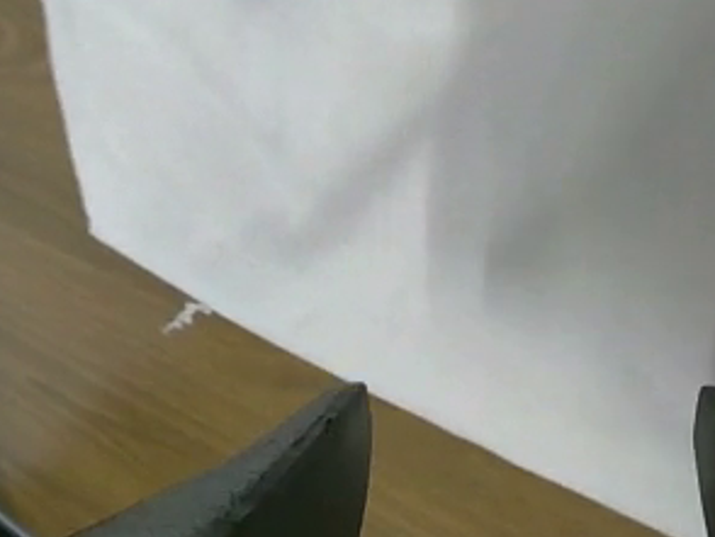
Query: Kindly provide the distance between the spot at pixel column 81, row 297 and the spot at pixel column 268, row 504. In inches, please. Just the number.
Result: 12.2
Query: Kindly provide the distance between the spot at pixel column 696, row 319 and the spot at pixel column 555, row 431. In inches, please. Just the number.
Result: 1.9
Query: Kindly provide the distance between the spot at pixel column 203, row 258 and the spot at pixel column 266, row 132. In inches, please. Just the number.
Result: 2.4
